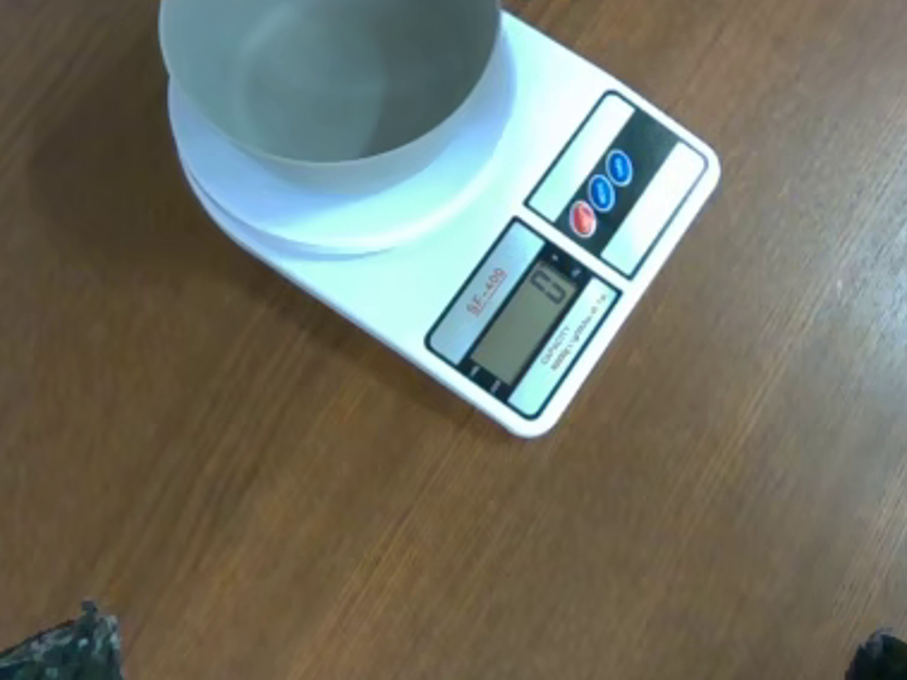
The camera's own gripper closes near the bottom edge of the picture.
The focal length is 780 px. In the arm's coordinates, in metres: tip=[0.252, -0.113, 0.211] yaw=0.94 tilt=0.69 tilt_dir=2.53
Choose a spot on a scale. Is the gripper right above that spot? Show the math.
Scale: at (554, 262)
Going straight down, the gripper lands at: (499, 609)
Offset right in the picture ≈ 0.021 m
Offset up in the picture ≈ 0.139 m
Picture right, in the arm's axes = (cos(yaw), sin(yaw)) = (cos(0.94), sin(0.94)) = (0.590, 0.808)
Picture up, in the arm's axes = (-sin(yaw), cos(yaw)) = (-0.808, 0.590)
Move = offset right × picture right + offset up × picture up = 0.021 × (0.590, 0.808) + 0.139 × (-0.808, 0.590) = (-0.100, 0.099) m
Goal = tip + move = (0.252, -0.113) + (-0.100, 0.099) = (0.152, -0.014) m
Distance to move = √((-0.100)² + 0.099²) = 0.141 m
Lined up (within 0.02 m)? 0.141 ≥ 0.02, so no
